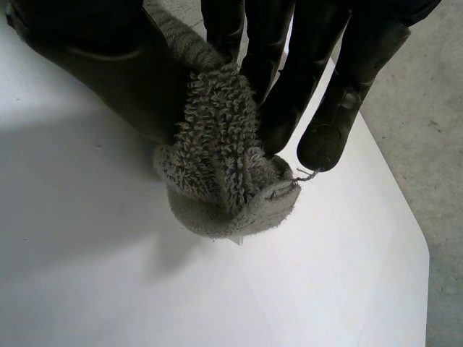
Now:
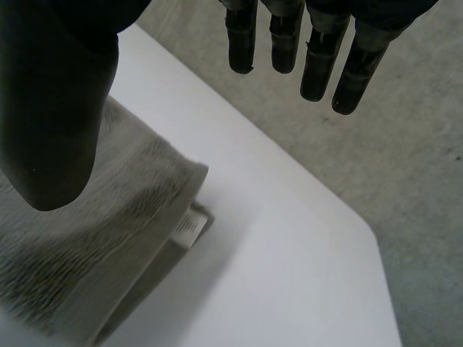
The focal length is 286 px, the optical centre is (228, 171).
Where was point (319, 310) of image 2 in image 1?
[371, 283]
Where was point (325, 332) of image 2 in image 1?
[372, 301]
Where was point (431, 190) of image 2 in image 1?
out of view
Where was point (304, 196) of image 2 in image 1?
[381, 187]
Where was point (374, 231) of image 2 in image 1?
[428, 250]
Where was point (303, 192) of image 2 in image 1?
[381, 183]
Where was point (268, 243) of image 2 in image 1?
[347, 209]
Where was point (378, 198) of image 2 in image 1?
[450, 221]
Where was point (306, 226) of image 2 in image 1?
[377, 212]
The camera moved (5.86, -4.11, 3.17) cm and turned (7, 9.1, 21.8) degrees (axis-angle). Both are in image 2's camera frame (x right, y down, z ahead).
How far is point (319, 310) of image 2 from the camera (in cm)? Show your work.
Same point in image 1: (371, 283)
Lens distortion: small
Corrected for the turn = (371, 283) rotated by (-7, -9.1, -21.8) degrees = (359, 262)
Disparity in y = 262 - 310 = -48 px
Pixels from centre = 262 - 171 = 91 px
Depth = (focal length * move down - pixels from centre * move ahead) / disparity = (286 * (-4.11) - 91 * 3.17) / (-48) = (-1175.46 - 288.47) / (-48) = -1463.93 / (-48) = 30.5 cm
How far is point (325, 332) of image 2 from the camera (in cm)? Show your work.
Same point in image 1: (372, 301)
Lens distortion: small
Corrected for the turn = (372, 301) rotated by (-7, -9.1, -21.8) degrees = (368, 278)
Disparity in y = 278 - 332 = -54 px
Pixels from centre = 278 - 171 = 107 px
Depth = (focal length * move down - pixels from centre * move ahead) / disparity = (286 * (-4.11) - 107 * 3.17) / (-54) = (-1175.46 - 339.19) / (-54) = -1514.65 / (-54) = 28.0 cm
